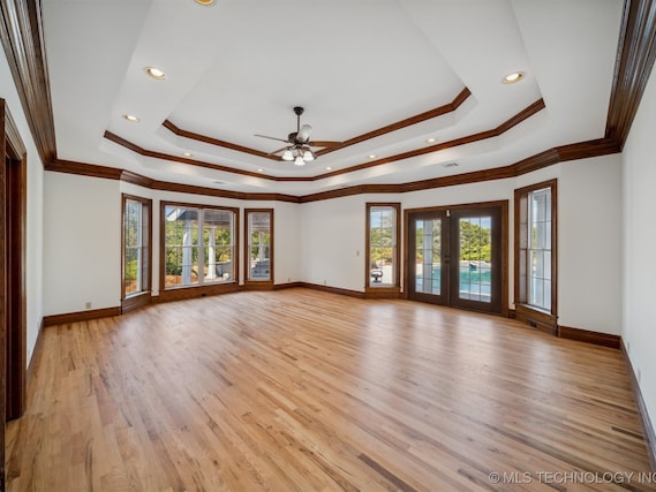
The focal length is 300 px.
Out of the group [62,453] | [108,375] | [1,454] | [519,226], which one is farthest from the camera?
[519,226]

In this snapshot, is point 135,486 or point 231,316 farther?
point 231,316

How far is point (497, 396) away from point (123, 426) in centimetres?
303

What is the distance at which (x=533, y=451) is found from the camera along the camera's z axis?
77.5 inches

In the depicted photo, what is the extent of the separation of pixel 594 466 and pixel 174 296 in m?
7.07

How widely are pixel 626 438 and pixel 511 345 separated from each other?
1.89 meters

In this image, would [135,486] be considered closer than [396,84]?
Yes

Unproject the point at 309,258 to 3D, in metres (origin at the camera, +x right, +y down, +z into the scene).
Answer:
(-0.52, 0.35, 8.56)

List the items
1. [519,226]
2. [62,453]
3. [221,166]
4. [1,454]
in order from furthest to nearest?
1. [221,166]
2. [519,226]
3. [62,453]
4. [1,454]

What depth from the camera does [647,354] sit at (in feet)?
7.44

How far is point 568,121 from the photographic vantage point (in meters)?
3.33

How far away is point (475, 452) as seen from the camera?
1.96 m

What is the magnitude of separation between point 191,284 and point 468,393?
6.37 metres

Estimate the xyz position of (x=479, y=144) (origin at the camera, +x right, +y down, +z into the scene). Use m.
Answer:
(2.24, -1.51, 4.47)

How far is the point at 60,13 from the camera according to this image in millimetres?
1823

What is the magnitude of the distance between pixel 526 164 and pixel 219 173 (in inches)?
222

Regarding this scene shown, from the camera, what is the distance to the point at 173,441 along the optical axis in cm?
208

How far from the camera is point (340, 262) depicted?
7.65 meters

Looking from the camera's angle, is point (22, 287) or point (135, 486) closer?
point (135, 486)

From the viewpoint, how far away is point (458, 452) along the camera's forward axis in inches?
77.4

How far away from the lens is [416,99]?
12.5 ft

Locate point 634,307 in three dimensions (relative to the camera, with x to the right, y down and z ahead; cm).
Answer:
(295, 58, 288)

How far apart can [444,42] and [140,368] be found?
418 cm
